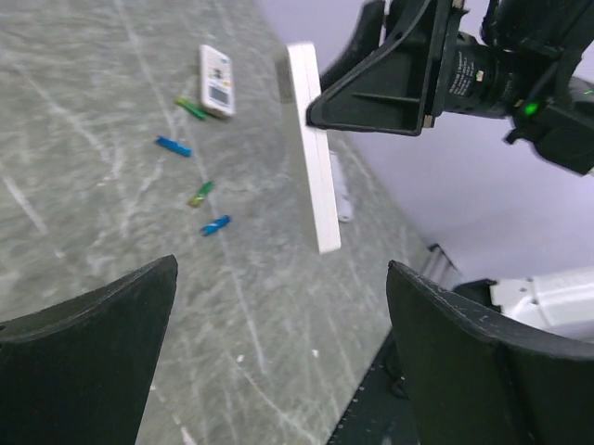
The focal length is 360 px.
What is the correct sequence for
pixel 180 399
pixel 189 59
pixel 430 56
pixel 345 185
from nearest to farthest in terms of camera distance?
pixel 430 56
pixel 180 399
pixel 189 59
pixel 345 185

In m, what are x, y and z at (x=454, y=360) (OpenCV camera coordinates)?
(0.040, 0.034, 0.091)

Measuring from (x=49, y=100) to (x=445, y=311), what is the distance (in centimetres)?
42.8

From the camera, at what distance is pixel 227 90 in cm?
53.6

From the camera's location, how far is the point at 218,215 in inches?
17.50

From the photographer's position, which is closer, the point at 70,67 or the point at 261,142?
the point at 70,67

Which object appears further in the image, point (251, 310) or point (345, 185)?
point (345, 185)

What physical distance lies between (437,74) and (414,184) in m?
0.547

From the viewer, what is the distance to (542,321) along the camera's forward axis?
43.8cm

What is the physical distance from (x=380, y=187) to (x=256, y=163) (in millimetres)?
329

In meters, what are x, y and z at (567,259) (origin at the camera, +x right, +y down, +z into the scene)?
(0.520, 0.066, 0.687)

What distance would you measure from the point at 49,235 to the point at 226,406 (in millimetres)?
223

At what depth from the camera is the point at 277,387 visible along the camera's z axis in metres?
0.388

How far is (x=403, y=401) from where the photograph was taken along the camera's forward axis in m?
0.495

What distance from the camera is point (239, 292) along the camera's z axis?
0.413 metres

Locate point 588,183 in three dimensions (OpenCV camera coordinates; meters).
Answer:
(0.509, -0.073, 0.623)

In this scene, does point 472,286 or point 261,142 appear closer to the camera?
point 472,286

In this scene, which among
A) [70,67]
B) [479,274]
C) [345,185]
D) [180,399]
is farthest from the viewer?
[479,274]

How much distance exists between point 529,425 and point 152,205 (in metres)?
0.387

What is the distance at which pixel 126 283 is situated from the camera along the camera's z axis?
0.108 meters

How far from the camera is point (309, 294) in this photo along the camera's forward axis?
48.2 cm

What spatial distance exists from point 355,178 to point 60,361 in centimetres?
67.0

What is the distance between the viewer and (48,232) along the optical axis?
313 mm
